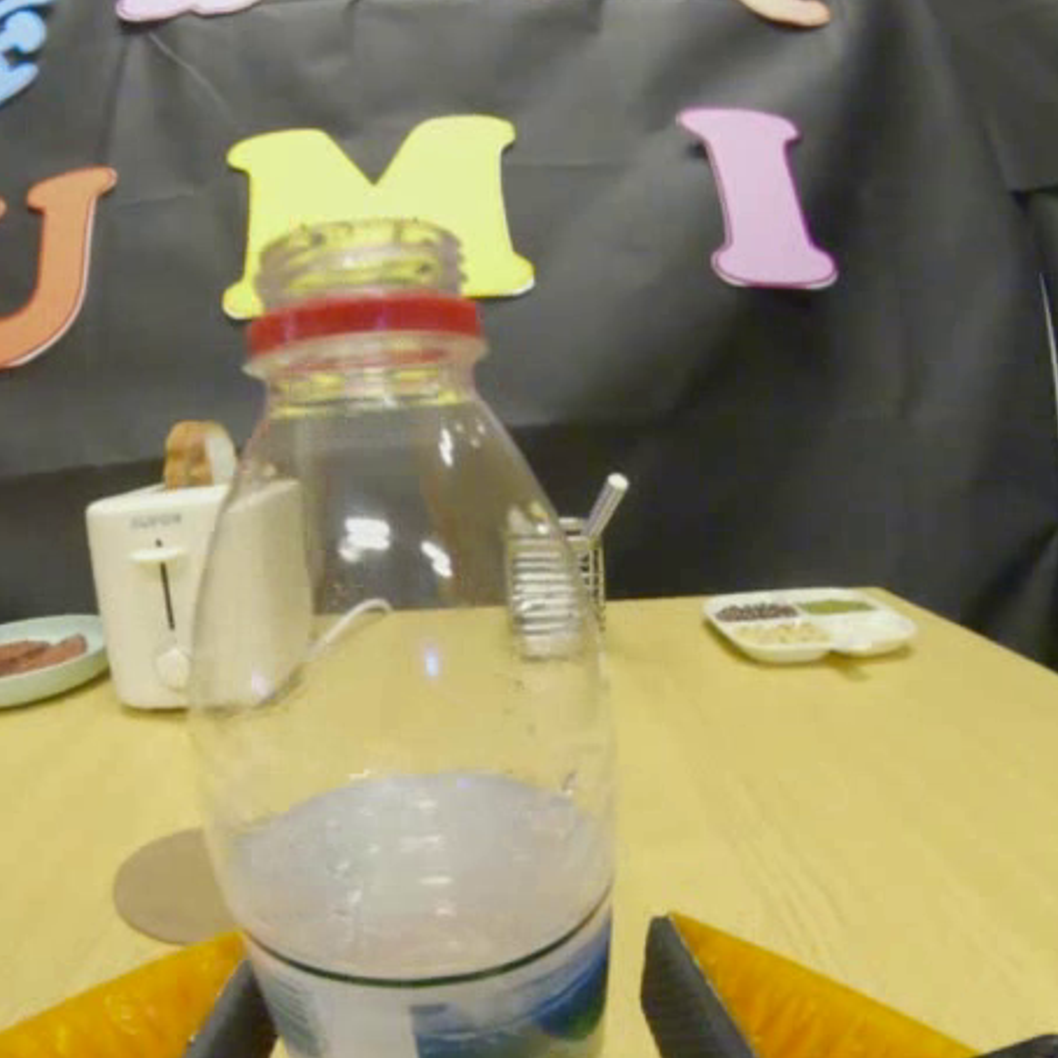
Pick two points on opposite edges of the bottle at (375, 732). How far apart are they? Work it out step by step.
Actual size: about 5.9 cm
Edge pixels: (197, 755), (604, 703)
Size in pixels = sqrt((604 - 197)^2 + (755 - 703)^2) = 410 px
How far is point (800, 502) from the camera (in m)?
0.775
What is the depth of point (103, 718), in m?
0.437
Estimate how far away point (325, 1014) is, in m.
0.103
